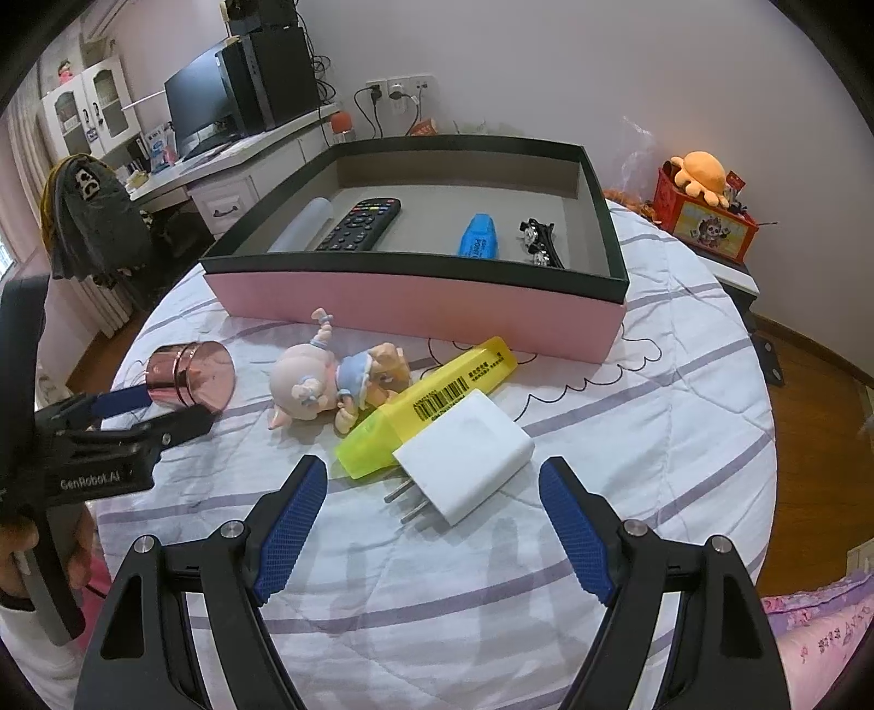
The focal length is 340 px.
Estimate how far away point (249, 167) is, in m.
0.691
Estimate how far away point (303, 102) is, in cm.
79.1
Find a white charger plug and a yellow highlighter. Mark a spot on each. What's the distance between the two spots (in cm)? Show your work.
White charger plug: at (465, 454), depth ~ 13.6 cm
Yellow highlighter: at (368, 447), depth ~ 15.0 cm
Gap across the image ~ 4.3 cm
Depth gap = 15.0 - 13.6 = 1.4 cm
Straight-line distance = sqrt(gap across the image**2 + depth gap**2) = sqrt(4.3**2 + 1.4**2) = 4.5 cm
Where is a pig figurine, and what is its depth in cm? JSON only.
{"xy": [307, 378], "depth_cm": 15.6}
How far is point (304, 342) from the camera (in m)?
0.211
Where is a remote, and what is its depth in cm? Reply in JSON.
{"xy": [356, 232], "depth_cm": 24.9}
